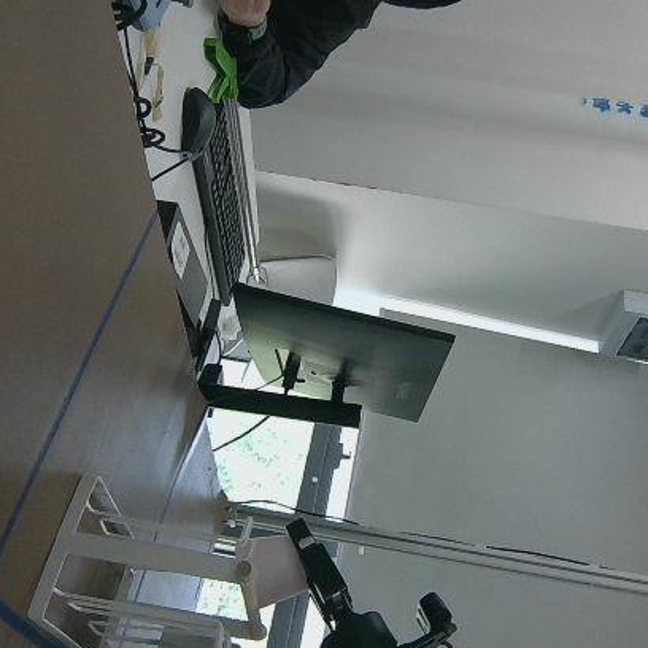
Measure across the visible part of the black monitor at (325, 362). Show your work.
Physical size ≈ 30.7 cm
Edge pixels: (249, 348), (433, 382)
Size in pixels = √((433 − 249)² + (382 − 348)²) = 187 px
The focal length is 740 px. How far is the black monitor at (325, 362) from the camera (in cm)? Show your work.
Distance from the camera = focal length × physical size / size in pixels = 740 × 30.7 / 187 = 121.5 cm
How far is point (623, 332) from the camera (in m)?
2.605
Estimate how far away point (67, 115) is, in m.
0.543
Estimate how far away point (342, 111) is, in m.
2.519
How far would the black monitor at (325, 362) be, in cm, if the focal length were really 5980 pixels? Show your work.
Distance from the camera = focal length × physical size / size in pixels = 5980 × 30.7 / 187 = 981.7 cm
